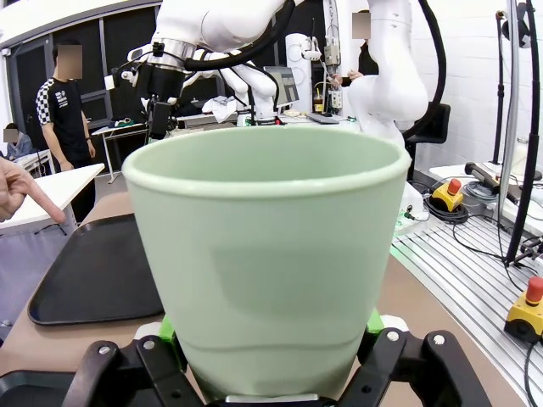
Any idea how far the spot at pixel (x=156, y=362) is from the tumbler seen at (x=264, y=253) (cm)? About 5.8cm.
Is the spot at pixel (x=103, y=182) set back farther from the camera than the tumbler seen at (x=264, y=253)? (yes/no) Yes
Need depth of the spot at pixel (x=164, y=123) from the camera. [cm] Maybe 48.7cm.
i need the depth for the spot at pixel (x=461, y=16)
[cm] Roughly 206.0cm.
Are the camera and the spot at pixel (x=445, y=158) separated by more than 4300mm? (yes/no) No
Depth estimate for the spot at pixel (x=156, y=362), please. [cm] The spot at pixel (x=156, y=362) sits about 8.5cm away.
